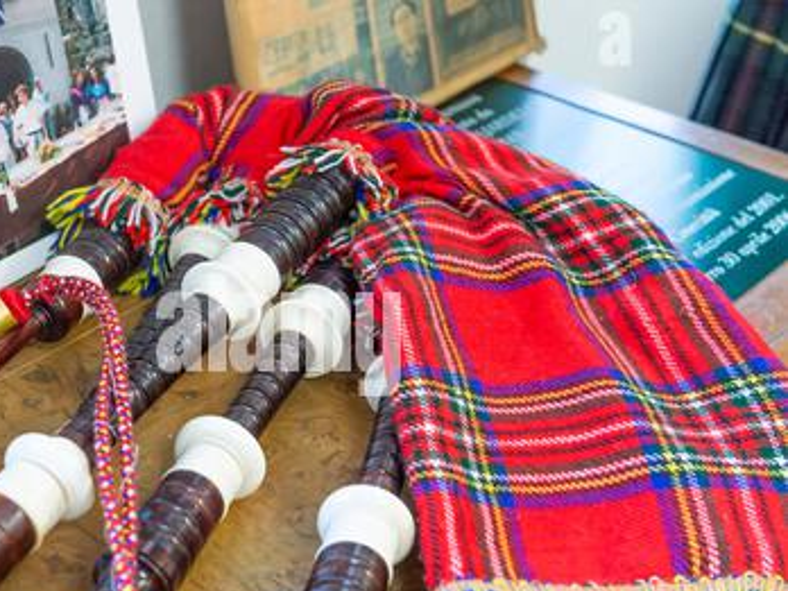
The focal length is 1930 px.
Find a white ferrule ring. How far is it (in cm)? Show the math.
Position in the image: (44, 481)
Endpoints: (5, 458), (91, 506)
Size in pixels = sqrt((91 - 5)^2 + (506 - 458)^2) = 98 px
Real size: about 5.6 cm
Depth = focal length * real size / size in pixels = 1930 * 5.6 / 98 = 110.3 cm
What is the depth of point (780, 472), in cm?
115.9
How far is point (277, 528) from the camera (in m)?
1.15
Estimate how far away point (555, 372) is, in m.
1.21
